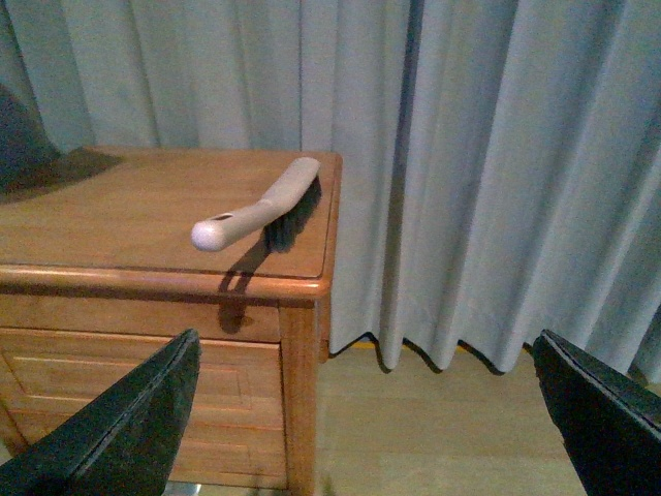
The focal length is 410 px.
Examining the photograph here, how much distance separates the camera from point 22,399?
0.533m

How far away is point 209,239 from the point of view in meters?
0.283

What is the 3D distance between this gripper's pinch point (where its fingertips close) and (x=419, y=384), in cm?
97.1

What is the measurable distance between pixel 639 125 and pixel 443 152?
334 millimetres

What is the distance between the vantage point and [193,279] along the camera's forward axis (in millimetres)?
411

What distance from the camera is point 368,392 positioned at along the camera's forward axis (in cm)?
97.7

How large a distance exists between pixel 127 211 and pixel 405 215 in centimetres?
49.4

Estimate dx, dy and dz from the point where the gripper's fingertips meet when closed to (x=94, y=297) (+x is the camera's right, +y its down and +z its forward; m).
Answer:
(-0.260, 0.025, 0.335)

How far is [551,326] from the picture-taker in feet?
3.289

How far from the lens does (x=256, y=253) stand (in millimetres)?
446

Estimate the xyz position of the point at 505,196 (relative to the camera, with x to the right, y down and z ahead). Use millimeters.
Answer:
(345, -109, 808)

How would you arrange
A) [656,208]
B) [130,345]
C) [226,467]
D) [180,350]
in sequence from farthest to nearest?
[656,208]
[226,467]
[130,345]
[180,350]

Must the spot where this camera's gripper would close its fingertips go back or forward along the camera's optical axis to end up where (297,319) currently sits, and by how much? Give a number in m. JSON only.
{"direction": "forward", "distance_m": 0.333}

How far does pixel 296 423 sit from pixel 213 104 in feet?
1.780

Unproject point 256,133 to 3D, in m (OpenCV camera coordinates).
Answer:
(-0.139, -0.223, 0.774)

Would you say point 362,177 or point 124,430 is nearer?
point 124,430

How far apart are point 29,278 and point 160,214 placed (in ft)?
0.528

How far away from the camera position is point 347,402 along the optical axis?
0.948 m

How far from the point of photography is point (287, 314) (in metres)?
0.432

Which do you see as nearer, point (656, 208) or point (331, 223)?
point (331, 223)

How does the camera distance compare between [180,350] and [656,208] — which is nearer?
[180,350]

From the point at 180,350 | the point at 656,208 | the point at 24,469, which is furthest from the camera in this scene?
the point at 656,208

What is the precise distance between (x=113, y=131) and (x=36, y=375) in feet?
1.470

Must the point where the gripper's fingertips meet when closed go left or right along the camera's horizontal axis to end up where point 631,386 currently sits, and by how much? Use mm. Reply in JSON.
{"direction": "right", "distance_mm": 50}

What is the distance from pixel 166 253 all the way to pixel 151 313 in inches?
2.65

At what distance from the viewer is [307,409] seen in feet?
1.689

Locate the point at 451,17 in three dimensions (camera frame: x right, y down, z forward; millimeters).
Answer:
(188, -364, 630)
